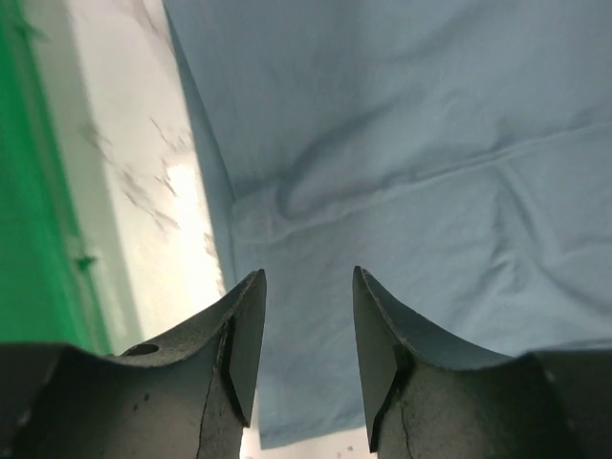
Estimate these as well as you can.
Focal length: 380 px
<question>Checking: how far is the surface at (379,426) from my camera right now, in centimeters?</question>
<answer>Depth: 9.2 centimeters.</answer>
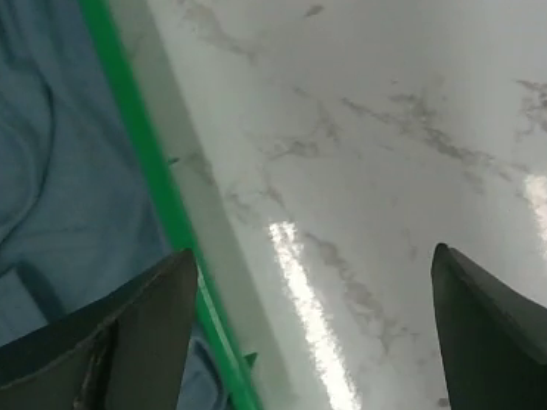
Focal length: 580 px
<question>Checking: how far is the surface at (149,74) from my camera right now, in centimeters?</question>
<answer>Depth: 34.5 centimeters.</answer>
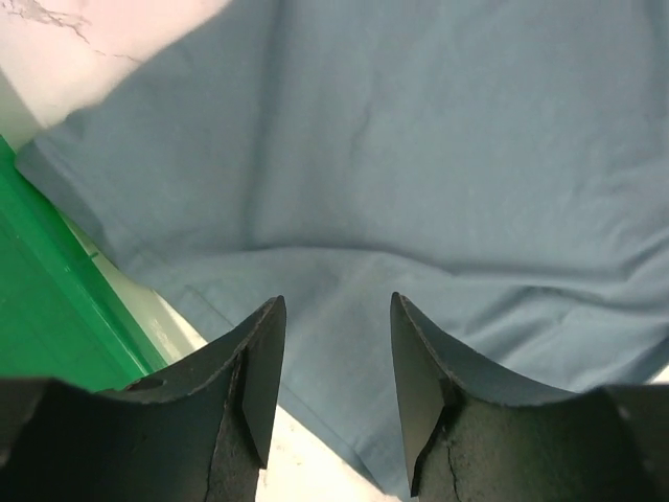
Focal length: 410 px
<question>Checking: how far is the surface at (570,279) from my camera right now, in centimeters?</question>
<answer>Depth: 35.5 centimeters.</answer>
